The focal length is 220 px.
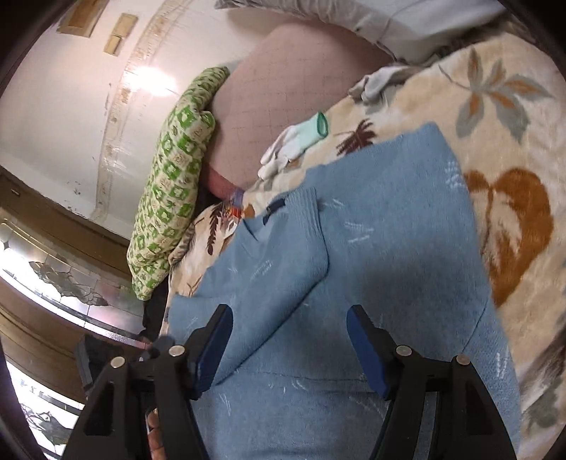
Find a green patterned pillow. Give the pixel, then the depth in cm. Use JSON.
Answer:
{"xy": [169, 197], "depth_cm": 44.8}

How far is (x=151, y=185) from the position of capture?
0.47 meters

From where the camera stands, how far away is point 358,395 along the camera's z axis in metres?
0.13

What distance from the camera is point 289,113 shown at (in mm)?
352

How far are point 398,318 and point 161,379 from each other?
0.14 metres

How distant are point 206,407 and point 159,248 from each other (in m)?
0.45

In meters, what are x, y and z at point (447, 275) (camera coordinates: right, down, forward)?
(0.099, 0.017, 0.108)

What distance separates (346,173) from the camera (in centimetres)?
22.1

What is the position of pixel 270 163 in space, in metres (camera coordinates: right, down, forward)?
(-0.031, -0.162, 0.390)

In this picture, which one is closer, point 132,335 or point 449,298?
point 449,298

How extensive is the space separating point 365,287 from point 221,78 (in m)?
0.65

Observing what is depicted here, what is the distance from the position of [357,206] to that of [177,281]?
55.9cm

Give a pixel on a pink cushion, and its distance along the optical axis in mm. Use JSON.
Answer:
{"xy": [293, 84], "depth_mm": 313}

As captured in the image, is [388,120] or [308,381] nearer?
[308,381]

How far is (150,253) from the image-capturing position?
542 millimetres

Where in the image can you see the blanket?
[509, 105]

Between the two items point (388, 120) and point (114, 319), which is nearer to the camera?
point (388, 120)

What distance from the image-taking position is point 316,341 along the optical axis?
0.574 feet

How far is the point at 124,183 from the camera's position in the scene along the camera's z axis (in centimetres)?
84.0

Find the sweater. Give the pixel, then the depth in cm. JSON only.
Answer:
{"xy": [389, 247], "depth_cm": 15.7}

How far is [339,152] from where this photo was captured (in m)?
0.26
